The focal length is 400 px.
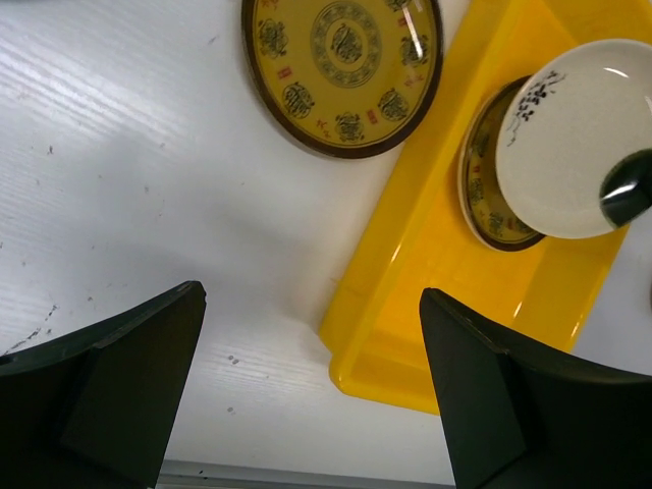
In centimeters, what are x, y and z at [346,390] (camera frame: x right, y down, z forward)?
(1.4, 9.4, 26.4)

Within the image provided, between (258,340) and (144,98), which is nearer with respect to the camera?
(144,98)

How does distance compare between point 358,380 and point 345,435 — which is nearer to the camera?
point 358,380

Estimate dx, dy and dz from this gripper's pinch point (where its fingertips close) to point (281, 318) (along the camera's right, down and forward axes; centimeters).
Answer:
(-2.7, 3.6, 14.9)

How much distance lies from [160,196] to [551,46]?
36.0 cm

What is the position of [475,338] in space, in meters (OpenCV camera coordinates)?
(0.035, 0.021, 0.094)

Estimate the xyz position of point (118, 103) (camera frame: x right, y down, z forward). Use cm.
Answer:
(-11.6, -8.1, 22.2)

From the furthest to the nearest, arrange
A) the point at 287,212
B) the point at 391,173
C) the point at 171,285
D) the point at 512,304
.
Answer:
the point at 512,304 → the point at 391,173 → the point at 287,212 → the point at 171,285

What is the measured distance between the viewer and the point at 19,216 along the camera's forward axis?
21.3 centimetres

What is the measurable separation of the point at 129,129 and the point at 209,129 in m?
0.045

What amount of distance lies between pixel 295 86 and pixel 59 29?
131 millimetres

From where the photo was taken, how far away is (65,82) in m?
0.209

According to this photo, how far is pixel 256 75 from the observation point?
0.243 metres

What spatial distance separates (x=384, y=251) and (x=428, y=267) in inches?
3.73

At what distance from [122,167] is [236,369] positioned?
15.8cm

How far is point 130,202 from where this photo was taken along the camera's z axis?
0.236 metres

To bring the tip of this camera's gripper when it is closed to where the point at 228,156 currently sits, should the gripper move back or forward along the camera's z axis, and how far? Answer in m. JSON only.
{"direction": "forward", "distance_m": 0.106}

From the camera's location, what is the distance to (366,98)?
287mm

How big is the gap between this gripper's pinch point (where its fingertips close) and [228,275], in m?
0.138

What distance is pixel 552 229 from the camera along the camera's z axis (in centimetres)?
34.2

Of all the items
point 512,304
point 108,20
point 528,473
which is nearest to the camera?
point 528,473

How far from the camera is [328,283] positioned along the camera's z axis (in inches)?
12.24

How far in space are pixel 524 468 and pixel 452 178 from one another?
29.1cm

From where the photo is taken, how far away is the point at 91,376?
0.081 meters

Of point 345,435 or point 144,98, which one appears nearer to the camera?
point 144,98

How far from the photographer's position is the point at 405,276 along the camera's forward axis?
0.341 m

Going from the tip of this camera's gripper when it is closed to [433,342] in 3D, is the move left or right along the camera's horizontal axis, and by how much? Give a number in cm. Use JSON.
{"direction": "right", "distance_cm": 4.1}
